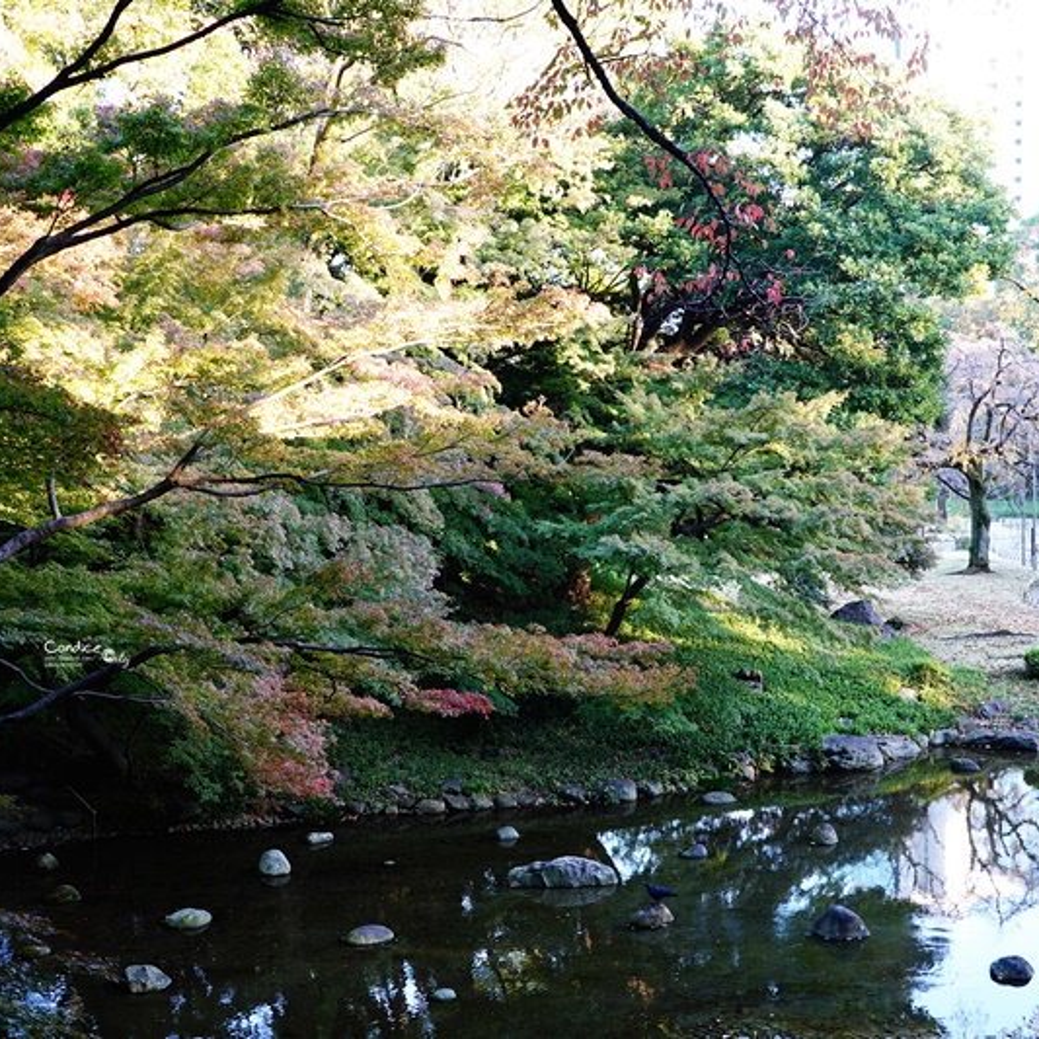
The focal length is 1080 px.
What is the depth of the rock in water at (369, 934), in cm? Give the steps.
Endpoints: (345, 941), (393, 931)
Real size ~ 31.8 cm
Size in pixels = sqrt((393 - 345)**2 + (941 - 931)**2) = 49 px
Distance = focal length * real size / size in pixels = 1080 * 31.8 / 49 = 700.9 cm
